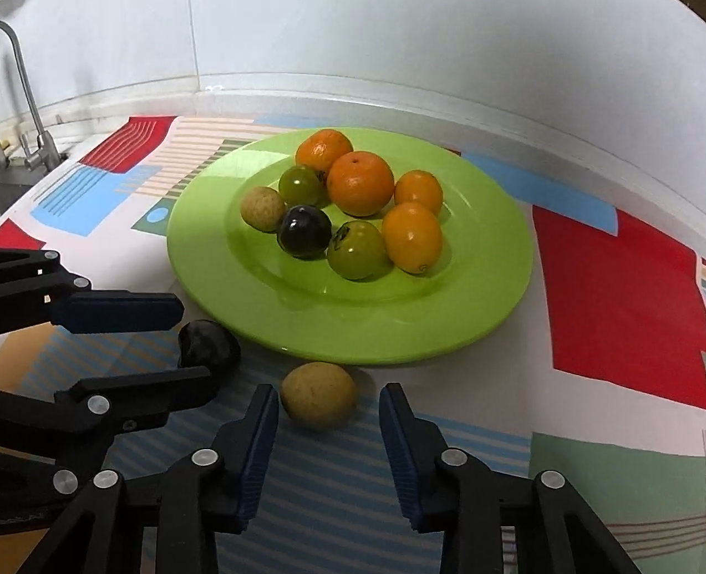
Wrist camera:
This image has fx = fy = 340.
pixel x=420, y=197 depth estimate (millimeters) = 193
more distant: pixel x=503, y=440 or pixel x=174, y=333 = pixel x=174, y=333
pixel x=76, y=106 camera depth (millimeters) = 326
distance camera to pixel x=115, y=379 (millimeters) = 86
